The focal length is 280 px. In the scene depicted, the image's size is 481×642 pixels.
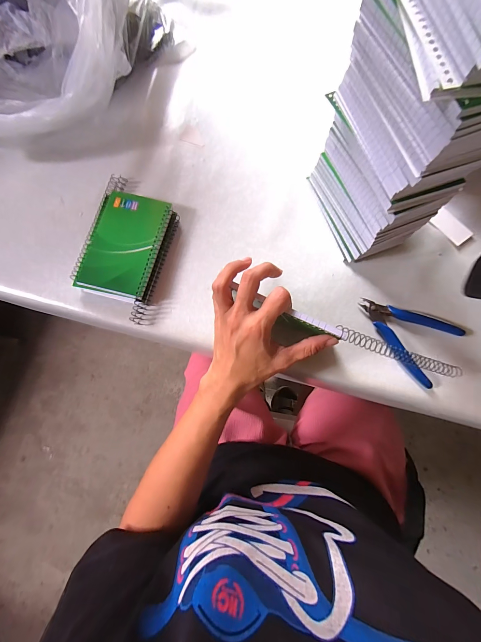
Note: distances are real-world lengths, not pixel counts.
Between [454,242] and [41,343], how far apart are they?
131.8 cm

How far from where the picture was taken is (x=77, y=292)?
0.359 metres

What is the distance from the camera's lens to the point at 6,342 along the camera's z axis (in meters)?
1.101

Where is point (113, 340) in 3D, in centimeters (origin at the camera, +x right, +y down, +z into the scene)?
(-49.6, 7.6, 110.4)

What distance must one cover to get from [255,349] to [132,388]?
38.28 inches

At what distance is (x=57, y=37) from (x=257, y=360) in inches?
17.61

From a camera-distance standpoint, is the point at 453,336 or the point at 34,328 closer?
the point at 453,336

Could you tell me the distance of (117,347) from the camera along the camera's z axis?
110.2 centimetres

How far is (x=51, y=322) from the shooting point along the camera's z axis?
44.43 inches

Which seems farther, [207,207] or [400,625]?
[207,207]

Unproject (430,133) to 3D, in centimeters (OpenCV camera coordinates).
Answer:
(13.4, -13.3, 20.0)

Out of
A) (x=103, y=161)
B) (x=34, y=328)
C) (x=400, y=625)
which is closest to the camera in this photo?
(x=400, y=625)

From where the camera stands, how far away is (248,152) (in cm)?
40.7

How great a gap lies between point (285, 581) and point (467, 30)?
362 mm

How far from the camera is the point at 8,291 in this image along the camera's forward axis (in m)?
0.358

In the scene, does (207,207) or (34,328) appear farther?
(34,328)

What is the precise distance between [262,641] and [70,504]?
114.0 centimetres

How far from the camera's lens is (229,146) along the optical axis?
40.9 cm

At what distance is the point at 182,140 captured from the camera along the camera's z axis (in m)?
0.410

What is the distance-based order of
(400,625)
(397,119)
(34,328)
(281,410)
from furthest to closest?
(34,328) → (281,410) → (397,119) → (400,625)

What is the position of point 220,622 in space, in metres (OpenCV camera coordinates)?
(-0.012, 0.185, 0.174)

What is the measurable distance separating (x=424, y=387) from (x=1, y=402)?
4.452ft

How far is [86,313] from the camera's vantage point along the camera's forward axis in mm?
356
